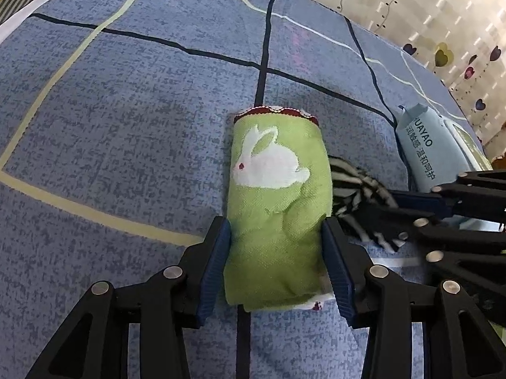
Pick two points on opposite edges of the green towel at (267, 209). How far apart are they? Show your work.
Actual size: about 5.2 cm
Opposite edges: (227, 206), (330, 214)
Size in the image = sqrt((330 - 227)^2 + (214 - 206)^2) = 103 px
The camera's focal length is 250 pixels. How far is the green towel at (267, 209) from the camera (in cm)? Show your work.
Distance = focal length * actual size / size in the image = 250 * 5.2 / 103 = 12.6 cm
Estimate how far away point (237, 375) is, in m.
0.088
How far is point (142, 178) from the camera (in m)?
0.126
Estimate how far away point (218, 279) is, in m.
0.088
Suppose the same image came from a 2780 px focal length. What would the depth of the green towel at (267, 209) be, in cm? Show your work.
Distance = focal length * actual size / size in the image = 2780 * 5.2 / 103 = 140.3 cm
